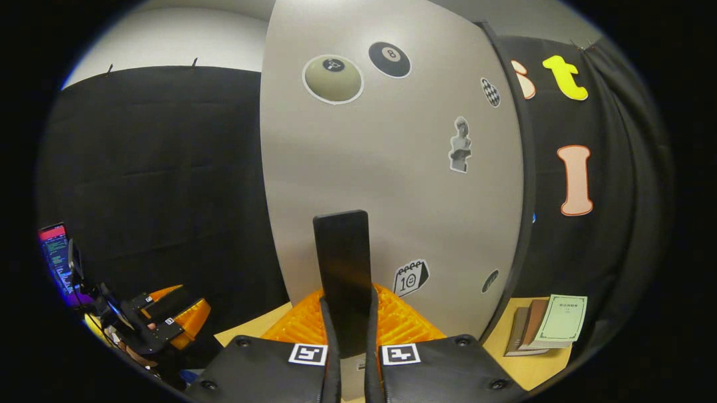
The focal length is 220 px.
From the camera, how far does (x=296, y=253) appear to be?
0.133 metres

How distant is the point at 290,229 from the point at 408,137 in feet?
0.407

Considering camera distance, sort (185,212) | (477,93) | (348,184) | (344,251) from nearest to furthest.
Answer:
(344,251) → (348,184) → (477,93) → (185,212)

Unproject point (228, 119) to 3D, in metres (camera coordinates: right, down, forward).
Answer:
(-0.481, -0.342, 0.629)

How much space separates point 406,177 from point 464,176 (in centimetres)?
7.4

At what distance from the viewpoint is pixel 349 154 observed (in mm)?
149

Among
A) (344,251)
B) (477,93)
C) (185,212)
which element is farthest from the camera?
(185,212)

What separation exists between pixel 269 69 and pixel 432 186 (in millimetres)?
172

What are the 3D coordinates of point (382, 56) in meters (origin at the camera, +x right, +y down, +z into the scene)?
(0.023, -0.147, 0.148)

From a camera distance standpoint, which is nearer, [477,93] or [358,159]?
[358,159]

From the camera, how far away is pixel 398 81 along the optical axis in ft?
0.515

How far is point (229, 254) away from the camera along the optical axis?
2.182 feet

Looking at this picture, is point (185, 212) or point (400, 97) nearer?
point (400, 97)

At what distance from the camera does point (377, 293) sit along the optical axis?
12.9 centimetres

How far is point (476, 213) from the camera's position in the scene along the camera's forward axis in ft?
0.706

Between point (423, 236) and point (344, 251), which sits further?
point (423, 236)

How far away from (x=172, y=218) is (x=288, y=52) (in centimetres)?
76.8

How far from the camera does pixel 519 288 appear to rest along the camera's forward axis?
602 mm

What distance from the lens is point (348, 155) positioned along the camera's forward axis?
149 mm

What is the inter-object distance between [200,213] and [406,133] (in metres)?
0.749

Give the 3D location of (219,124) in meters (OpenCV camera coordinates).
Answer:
(-0.510, -0.319, 0.612)

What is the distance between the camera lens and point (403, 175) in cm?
17.0

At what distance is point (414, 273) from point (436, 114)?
0.174 m
